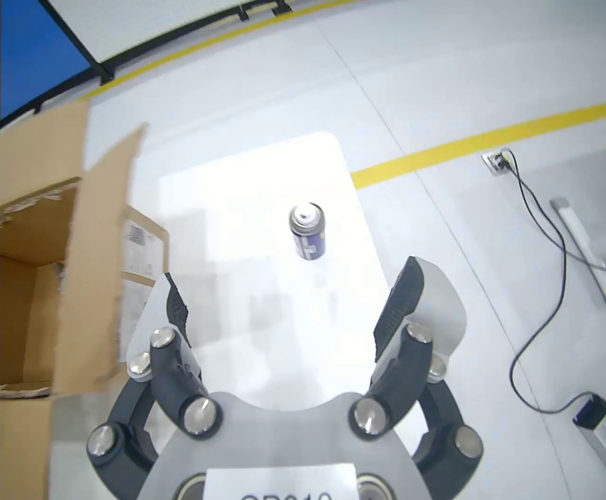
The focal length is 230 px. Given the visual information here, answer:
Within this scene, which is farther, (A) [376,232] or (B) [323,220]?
(A) [376,232]

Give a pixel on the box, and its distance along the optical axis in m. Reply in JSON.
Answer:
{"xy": [42, 264], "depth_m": 0.416}

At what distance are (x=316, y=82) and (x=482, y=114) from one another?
911mm

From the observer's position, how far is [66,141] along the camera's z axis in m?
0.250

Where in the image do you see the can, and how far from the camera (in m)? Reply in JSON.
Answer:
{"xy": [307, 234], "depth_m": 0.269}

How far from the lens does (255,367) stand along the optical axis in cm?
31.4

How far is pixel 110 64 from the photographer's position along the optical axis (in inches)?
63.11

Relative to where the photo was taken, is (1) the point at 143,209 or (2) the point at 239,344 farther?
(1) the point at 143,209

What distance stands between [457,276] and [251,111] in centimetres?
133.5

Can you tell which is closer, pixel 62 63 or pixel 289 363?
pixel 289 363

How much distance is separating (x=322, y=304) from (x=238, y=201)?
0.224 m

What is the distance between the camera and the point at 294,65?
1.376 m

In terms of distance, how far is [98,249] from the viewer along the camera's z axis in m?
0.210

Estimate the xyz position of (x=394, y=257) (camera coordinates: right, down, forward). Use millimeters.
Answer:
(384, 18, 888)

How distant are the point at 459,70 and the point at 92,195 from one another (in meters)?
1.808

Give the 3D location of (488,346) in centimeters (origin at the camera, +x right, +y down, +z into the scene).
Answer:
(65.9, 31.2, 74.8)

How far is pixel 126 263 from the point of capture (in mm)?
288

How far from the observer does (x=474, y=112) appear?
1.086m

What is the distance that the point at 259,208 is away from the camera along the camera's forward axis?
0.389 metres
